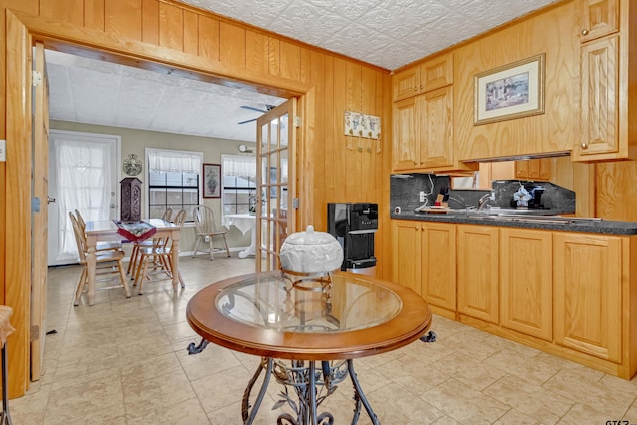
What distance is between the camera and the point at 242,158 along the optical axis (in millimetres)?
6759

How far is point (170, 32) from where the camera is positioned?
212cm

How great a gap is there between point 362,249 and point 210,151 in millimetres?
4538

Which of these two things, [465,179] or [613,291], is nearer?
[613,291]

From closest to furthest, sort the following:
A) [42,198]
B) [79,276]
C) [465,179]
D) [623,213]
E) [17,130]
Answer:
[17,130] → [42,198] → [623,213] → [465,179] → [79,276]

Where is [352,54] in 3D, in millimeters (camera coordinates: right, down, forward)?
(291, -1371, 2876)

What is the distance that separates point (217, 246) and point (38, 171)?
4762 millimetres

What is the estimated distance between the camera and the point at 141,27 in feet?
6.66

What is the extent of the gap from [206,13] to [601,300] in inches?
119

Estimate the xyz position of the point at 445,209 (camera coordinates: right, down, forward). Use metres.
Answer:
(1.25, -0.02, 3.25)

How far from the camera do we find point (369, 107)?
3.12 m

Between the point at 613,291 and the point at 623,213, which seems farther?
the point at 623,213

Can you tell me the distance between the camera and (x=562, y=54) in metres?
2.15

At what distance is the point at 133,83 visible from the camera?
3.59 metres

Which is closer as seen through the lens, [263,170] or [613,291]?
[613,291]

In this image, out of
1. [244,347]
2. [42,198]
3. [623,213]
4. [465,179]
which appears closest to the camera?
[244,347]

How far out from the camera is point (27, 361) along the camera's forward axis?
1.76 metres

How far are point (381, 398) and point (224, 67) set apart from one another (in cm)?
228

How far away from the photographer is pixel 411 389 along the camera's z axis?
176 centimetres

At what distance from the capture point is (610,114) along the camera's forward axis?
77.1 inches

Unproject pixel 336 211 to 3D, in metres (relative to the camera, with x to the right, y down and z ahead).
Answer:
(0.15, 0.00, 2.79)

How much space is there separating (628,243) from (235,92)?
356cm

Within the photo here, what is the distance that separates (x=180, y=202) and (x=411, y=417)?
568 cm
